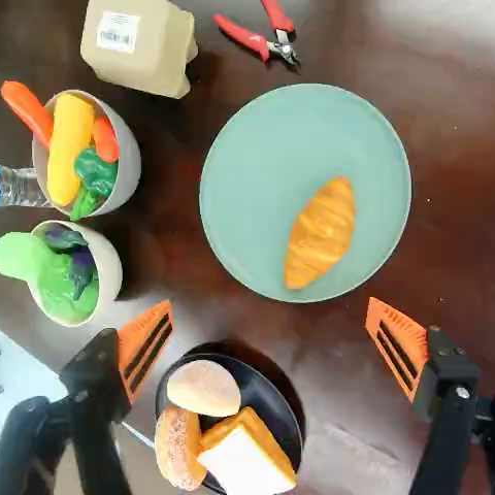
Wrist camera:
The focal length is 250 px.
Q1. If this image were projected onto a thin screen and watched from behind the screen, would the speckled roll appear to the left or right of the golden croissant?
a) right
b) left
A1. a

Q2. Suppose you set the bun and the round blue-green plate seen at (x=255, y=170) one over the other. Which one could be fully concealed beneath the other, the bun or the round blue-green plate seen at (x=255, y=170)?
a) the round blue-green plate
b) the bun
A2. b

Q3. Seen from the camera, is the motion right or left when the hand shifts sideways from where the golden croissant is to where the bun is?
a) left
b) right
A3. a

Q4. Which of the golden croissant or the bun sits with a smaller gap to the image's lower border?
a) the bun
b) the golden croissant
A4. a

Q5. Could a hand that only just wraps around the round blue-green plate seen at (x=255, y=170) manage to wrap around the bun?
a) no
b) yes
A5. b

